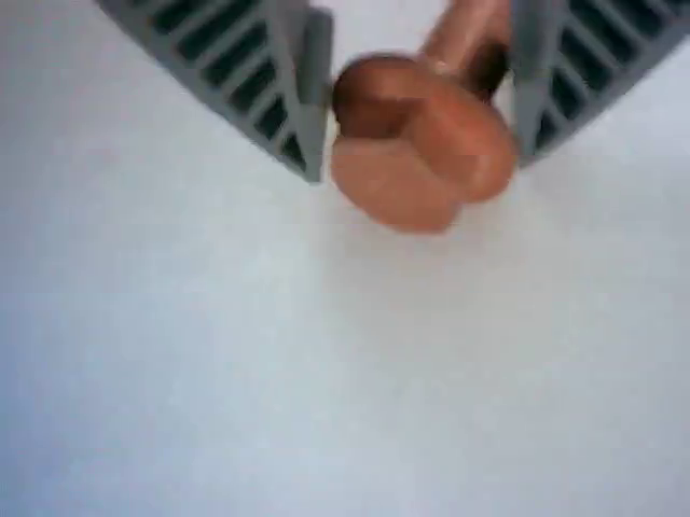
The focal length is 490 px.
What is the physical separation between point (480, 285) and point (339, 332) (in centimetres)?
4.7

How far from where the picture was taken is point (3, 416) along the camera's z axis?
172mm

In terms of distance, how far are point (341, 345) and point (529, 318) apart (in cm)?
6.0

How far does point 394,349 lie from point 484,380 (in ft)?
0.105

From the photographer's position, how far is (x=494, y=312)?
0.153 metres

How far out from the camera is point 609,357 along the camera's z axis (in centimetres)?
15.7

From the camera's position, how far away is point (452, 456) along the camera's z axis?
0.173 meters

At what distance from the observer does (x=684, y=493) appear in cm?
17.9

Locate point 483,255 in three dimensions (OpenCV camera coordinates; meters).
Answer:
(0.042, -0.001, 0.147)

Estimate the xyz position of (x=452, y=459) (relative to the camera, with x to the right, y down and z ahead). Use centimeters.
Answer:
(3.8, 7.1, 17.3)

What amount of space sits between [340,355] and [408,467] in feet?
0.171

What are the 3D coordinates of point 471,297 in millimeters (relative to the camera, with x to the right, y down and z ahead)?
(39, 12, 151)

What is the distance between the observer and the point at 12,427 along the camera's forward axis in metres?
0.173

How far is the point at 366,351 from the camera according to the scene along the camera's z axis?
0.519 ft

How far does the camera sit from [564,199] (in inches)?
5.63

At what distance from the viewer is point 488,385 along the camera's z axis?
0.161m

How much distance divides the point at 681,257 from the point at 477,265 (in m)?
0.060
